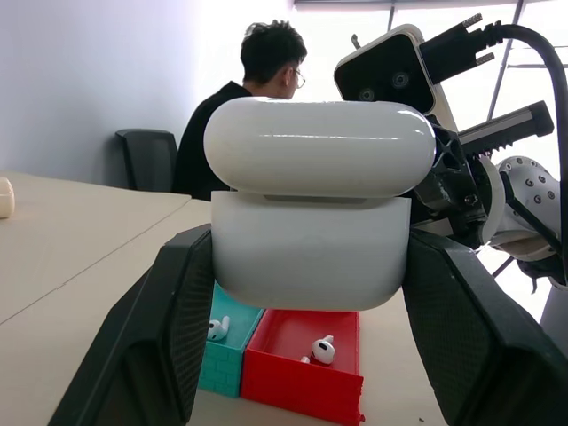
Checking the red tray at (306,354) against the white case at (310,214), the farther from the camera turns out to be the red tray.
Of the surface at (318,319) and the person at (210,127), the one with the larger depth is the surface at (318,319).
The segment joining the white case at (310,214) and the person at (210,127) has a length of 3.1 centimetres.
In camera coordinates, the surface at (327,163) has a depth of 7.6 centimetres.
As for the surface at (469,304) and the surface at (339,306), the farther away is the surface at (339,306).
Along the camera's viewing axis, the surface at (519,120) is 15.1 centimetres out.
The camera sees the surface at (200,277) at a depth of 8.2 centimetres.
